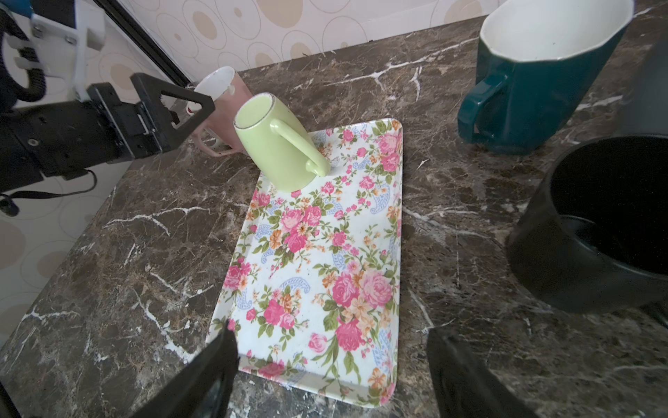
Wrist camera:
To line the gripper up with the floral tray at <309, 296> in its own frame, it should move 0.027 meters left and 0.109 meters down.
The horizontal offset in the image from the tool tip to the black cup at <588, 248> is 0.127 meters right.
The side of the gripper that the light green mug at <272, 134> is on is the left.
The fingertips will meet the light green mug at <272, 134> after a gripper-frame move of 0.071 meters left, 0.039 meters up and 0.209 meters forward.
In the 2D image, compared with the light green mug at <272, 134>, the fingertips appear lower.
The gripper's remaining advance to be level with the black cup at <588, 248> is 0.034 meters.
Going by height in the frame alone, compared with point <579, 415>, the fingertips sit higher.
